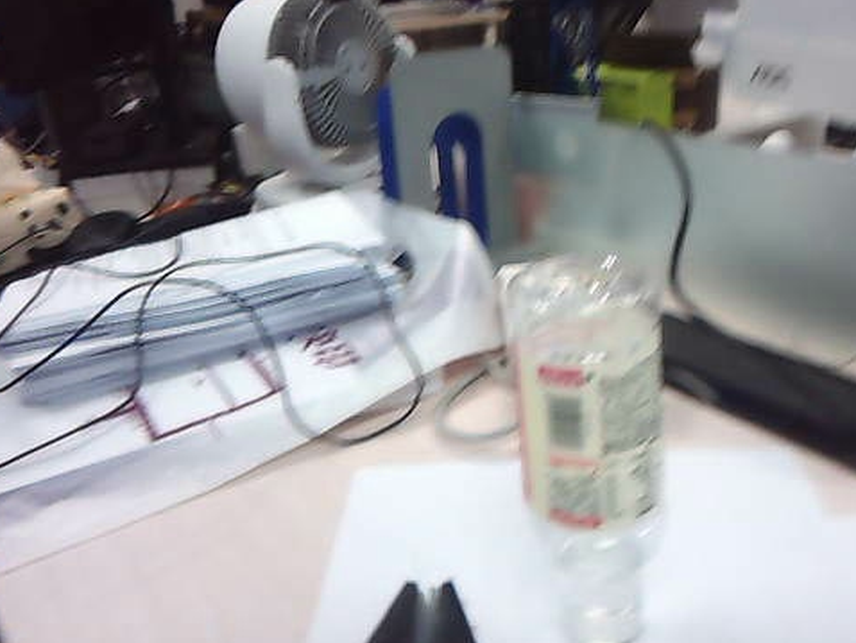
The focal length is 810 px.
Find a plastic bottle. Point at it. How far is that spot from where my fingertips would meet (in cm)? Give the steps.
Where the fingertips would meet: at (426, 594), depth ≈ 9.6 cm
Plastic bottle: at (582, 316), depth ≈ 32.4 cm
Ahead = object depth - fingertip depth = 32.4 - 9.6 = 22.8 cm
Right of the fingertips ≈ 4.1 cm
Down from the fingertips ≈ -2.2 cm
Straight-line distance = √(ahead² + right² + down²) = √(22.8² + 4.1² + (-2.2)²) = 23.3 cm
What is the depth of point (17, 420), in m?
0.607
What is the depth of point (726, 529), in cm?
48.7
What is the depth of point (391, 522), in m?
0.512
